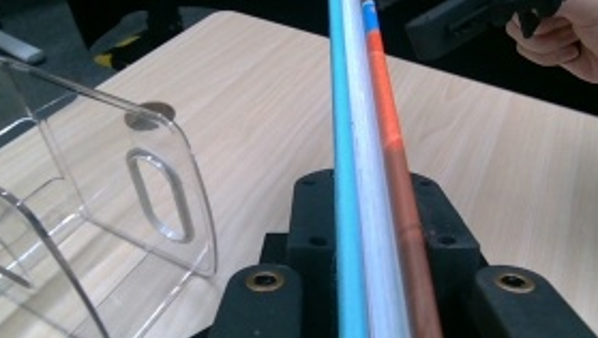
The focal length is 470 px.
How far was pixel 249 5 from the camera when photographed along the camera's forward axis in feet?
5.150

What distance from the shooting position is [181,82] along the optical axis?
0.536 meters

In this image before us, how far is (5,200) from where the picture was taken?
20.9 cm

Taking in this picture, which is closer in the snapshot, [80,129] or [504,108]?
[80,129]

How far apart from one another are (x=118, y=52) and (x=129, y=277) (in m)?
1.604

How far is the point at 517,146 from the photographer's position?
0.470 metres

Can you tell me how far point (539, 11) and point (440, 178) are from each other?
208 millimetres

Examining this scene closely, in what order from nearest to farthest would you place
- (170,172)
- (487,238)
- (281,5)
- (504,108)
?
1. (170,172)
2. (487,238)
3. (504,108)
4. (281,5)

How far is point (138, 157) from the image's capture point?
28.3cm

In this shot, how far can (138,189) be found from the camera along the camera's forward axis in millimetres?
314

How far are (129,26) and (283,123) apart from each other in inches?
64.89

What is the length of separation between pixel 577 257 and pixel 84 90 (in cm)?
38.1

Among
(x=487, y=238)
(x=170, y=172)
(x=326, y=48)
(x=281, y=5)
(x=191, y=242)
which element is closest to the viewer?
(x=170, y=172)

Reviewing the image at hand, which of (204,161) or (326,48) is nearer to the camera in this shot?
(204,161)

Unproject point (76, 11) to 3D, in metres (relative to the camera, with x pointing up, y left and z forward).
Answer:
(0.567, 0.801, 1.734)

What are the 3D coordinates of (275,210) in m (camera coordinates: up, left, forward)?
(-0.036, 0.019, 0.396)

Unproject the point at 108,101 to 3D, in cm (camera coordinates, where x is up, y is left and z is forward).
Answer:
(3.7, 10.5, 26.4)

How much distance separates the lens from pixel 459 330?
75 millimetres

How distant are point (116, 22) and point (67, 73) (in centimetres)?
27.8

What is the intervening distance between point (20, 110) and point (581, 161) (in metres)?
0.491

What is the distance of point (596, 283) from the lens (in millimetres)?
348

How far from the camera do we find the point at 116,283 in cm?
34.1

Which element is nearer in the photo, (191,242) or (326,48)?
(191,242)
